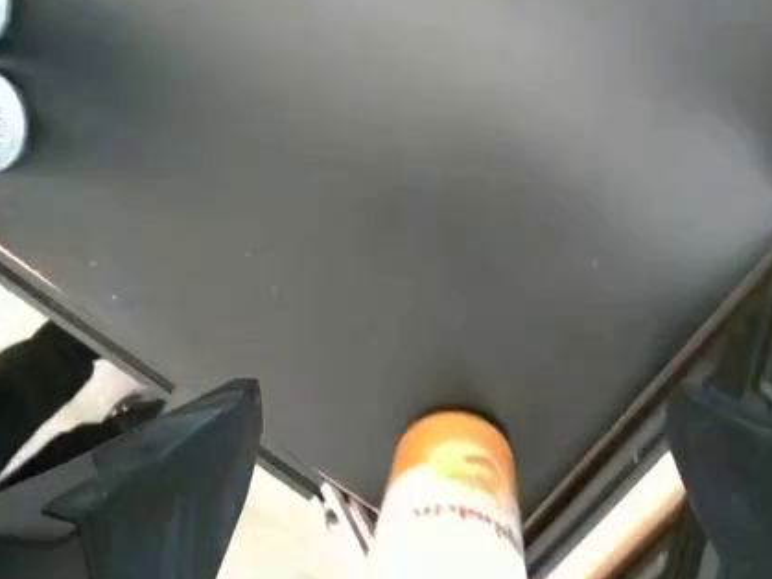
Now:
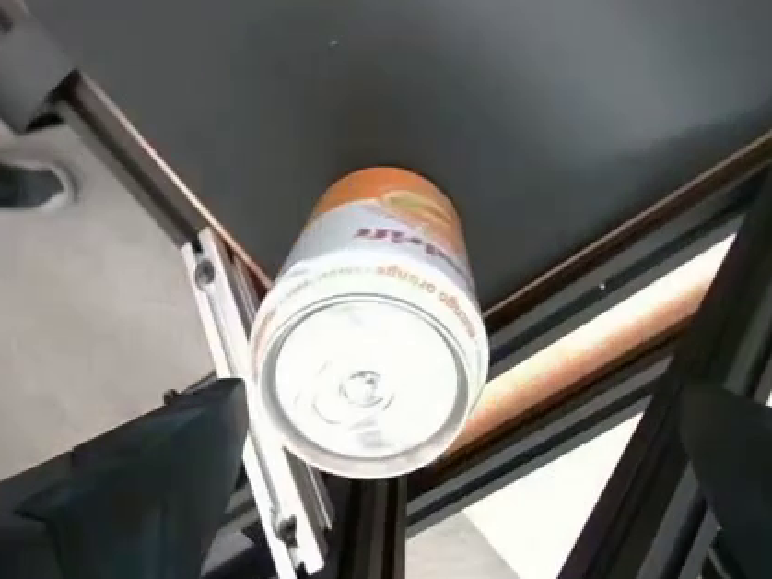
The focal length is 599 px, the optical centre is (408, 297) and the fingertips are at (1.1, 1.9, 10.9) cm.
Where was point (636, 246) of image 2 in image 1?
[658, 411]
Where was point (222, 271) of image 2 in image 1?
[342, 514]
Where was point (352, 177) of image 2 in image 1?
[418, 430]
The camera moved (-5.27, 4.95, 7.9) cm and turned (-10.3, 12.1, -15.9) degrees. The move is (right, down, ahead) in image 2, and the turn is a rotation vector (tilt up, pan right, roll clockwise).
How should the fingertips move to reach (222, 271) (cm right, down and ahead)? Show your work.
Same point in image 1: (342, 514)
Lens distortion: small
Corrected for the turn = (342, 514) rotated by (10.3, -12.1, 15.9) degrees = (172, 364)
Shift in y = 364 − 271 = 93 px
Pixels from centre = 364 − 297 = 67 px
Depth = (focal length × move down − pixels from centre × move ahead) / shift = (599 × 4.95 − 67 × 7.9) / 93 = (2965.05 − 529.3) / 93 = 2435.75 / 93 = 26.2 cm
Right of the camera = (x − centre x) × depth / focal length = (222 − 408) × 26.2 / 599 = -8.1 cm
Down from the camera = (y − centre y) × depth / focal length = (271 − 297) × 26.2 / 599 = -1.1 cm
Offset = (right, down, depth) − fingertips = (-8.1, -1.1, 26.2) − (1.1, 1.9, 10.9) = (-9.2, -3.0, 15.3) cm
Between the fingers? no
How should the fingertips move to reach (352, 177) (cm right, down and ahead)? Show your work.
Same point in image 1: (418, 430)
Lens distortion: small
Corrected for the turn = (418, 430) rotated by (10.3, -12.1, 15.9) degrees = (270, 303)
Shift in y = 303 − 177 = 126 px
Pixels from centre = 303 − 297 = 6 px
Depth = (focal length × move down − pixels from centre × move ahead) / shift = (599 × 4.95 − 6 × 7.9) / 126 = (2965.05 − 47.4) / 126 = 2917.65 / 126 = 23.2 cm
Right of the camera = (x − centre x) × depth / focal length = (352 − 408) × 23.2 / 599 = -2.2 cm
Down from the camera = (y − centre y) × depth / focal length = (177 − 297) × 23.2 / 599 = -4.6 cm
Offset = (right, down, depth) − fingertips = (-2.2, -4.6, 23.2) − (1.1, 1.9, 10.9) = (-3.3, -6.5, 12.3) cm
Between the fingers? no
